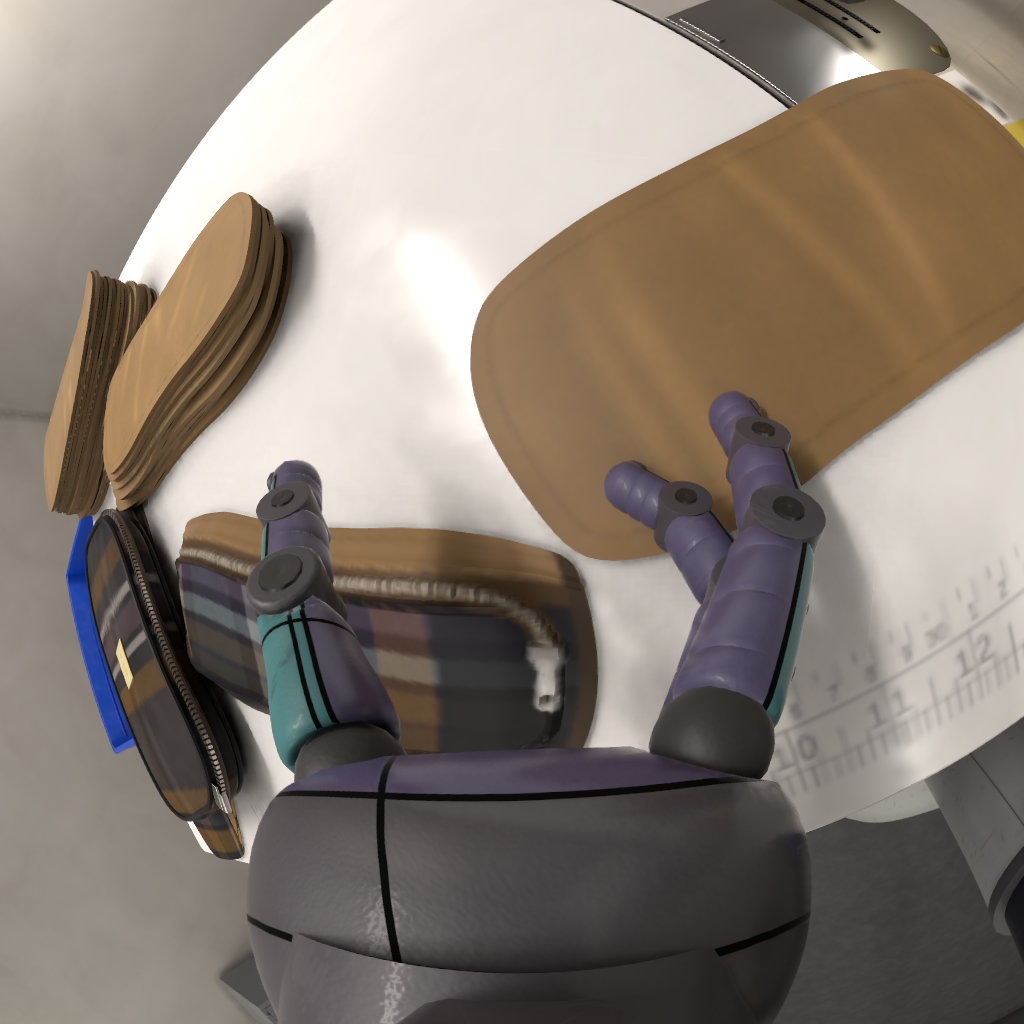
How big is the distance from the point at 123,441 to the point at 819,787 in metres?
0.32

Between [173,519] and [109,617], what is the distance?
88 mm

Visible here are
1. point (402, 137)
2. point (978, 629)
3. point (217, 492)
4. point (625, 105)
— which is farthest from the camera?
point (217, 492)

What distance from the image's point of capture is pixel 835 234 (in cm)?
7.6

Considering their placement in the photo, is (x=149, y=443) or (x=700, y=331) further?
(x=149, y=443)

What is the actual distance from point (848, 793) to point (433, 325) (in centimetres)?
16.9

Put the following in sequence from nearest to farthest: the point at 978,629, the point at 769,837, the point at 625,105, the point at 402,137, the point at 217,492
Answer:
the point at 769,837 < the point at 978,629 < the point at 625,105 < the point at 402,137 < the point at 217,492

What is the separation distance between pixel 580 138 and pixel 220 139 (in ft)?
0.99

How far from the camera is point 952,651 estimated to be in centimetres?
6.8

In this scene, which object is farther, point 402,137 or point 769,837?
point 402,137

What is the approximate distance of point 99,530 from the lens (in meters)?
0.21

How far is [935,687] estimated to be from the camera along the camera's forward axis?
70mm

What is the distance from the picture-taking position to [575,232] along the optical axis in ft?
0.34

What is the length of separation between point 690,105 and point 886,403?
9.7cm

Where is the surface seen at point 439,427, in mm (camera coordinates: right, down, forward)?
(-20, -23, 125)

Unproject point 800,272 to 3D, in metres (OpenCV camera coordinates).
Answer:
(0.065, -0.054, 0.081)

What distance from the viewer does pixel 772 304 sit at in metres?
0.09

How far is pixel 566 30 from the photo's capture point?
0.10m

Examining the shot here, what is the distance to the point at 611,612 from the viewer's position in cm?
10.5

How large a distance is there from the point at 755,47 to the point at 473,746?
8.80 inches

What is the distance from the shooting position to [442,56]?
0.407 ft

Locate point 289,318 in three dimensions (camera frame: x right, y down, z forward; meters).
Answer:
(-0.087, -0.075, 0.155)

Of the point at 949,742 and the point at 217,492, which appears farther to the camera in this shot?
the point at 217,492
